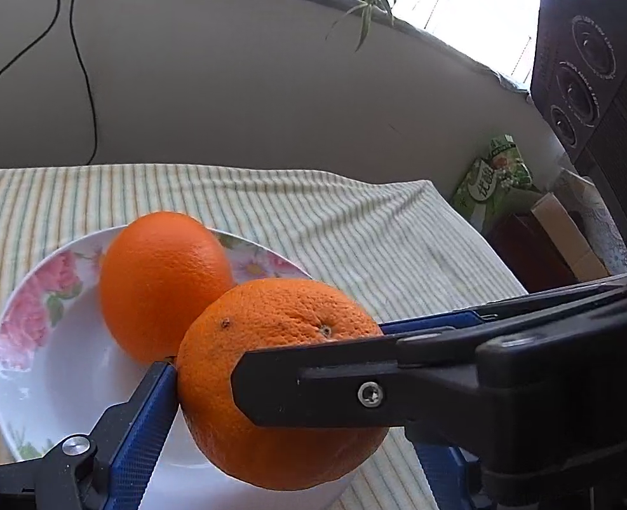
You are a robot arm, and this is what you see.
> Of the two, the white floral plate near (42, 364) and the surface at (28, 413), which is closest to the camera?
The surface at (28, 413)
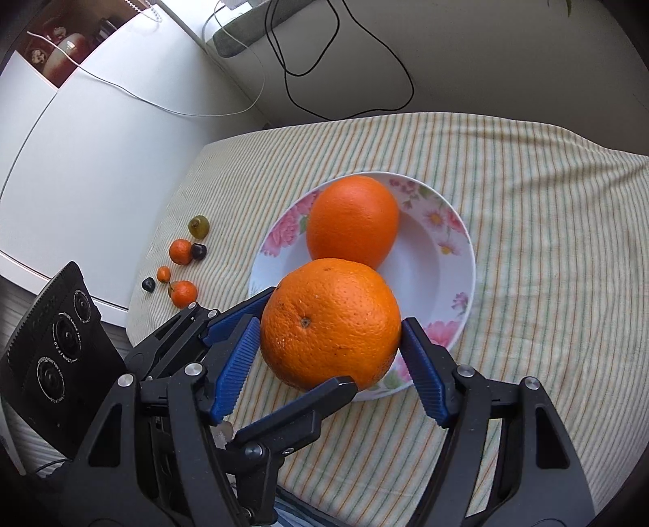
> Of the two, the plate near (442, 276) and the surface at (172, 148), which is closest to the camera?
The plate near (442, 276)
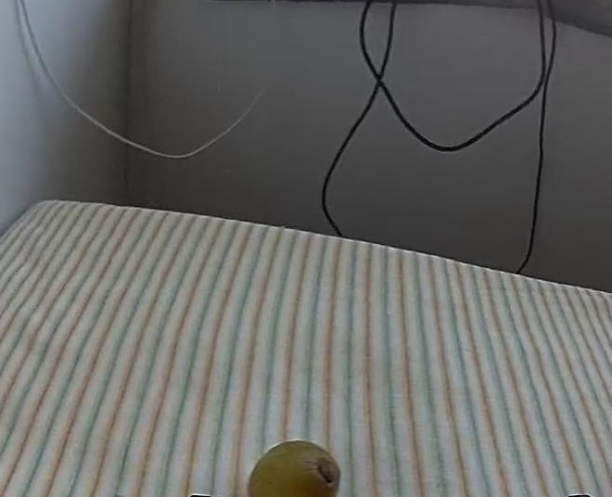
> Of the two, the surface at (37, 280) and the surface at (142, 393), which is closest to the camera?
The surface at (142, 393)
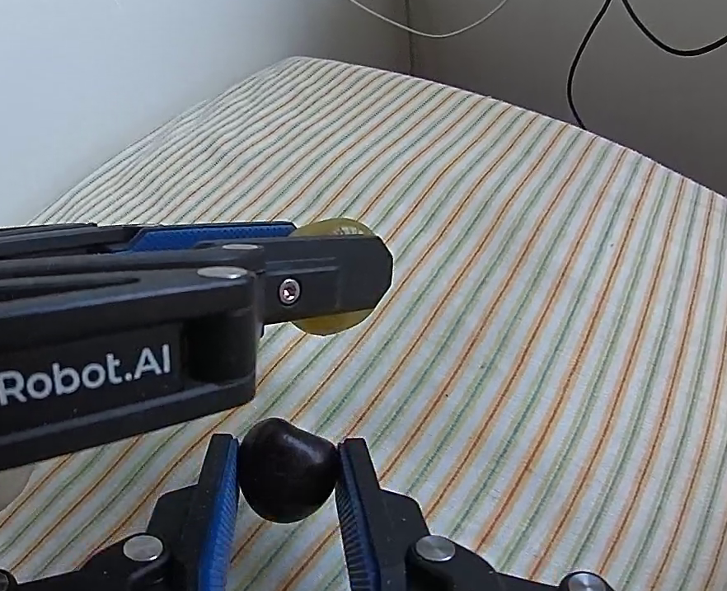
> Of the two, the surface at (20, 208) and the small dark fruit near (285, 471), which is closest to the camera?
The small dark fruit near (285, 471)
